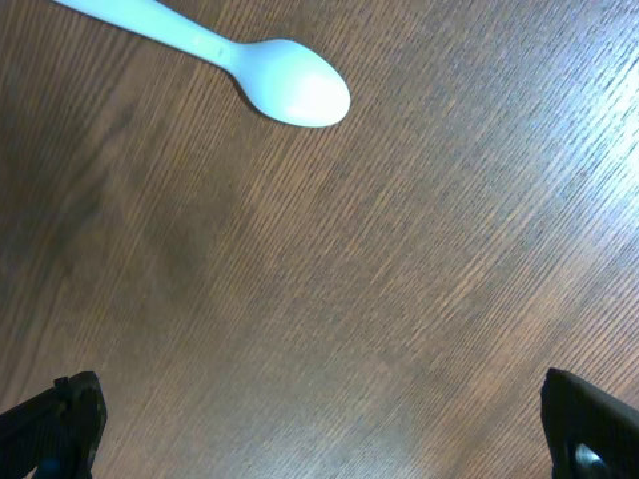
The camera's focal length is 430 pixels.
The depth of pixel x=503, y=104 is 19.1 cm.
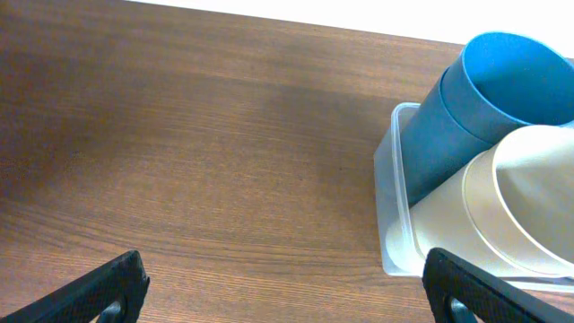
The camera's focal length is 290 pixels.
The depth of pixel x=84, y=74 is 43.1 cm.
